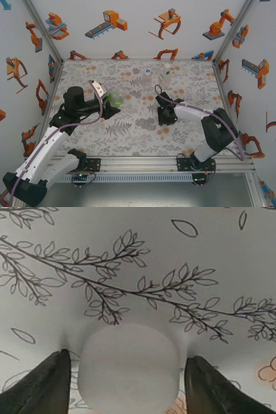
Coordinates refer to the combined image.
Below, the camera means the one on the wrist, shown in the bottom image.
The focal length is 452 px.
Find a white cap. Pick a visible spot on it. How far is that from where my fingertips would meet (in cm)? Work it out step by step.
Where the fingertips would meet: pixel (126, 362), depth: about 14.9 cm
White cap: pixel (129, 358), depth: about 14.0 cm
Ahead = object depth - fingertip depth = 14.0 - 14.9 = -0.9 cm
Right of the fingertips: about 0.1 cm
Down from the fingertips: about -0.2 cm
Total distance = sqrt(ahead^2 + right^2 + down^2) = sqrt((-0.9)^2 + 0.1^2 + (-0.2)^2) = 0.9 cm
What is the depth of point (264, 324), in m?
0.139
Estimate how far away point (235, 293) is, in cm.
13.3
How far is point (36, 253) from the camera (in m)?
0.128
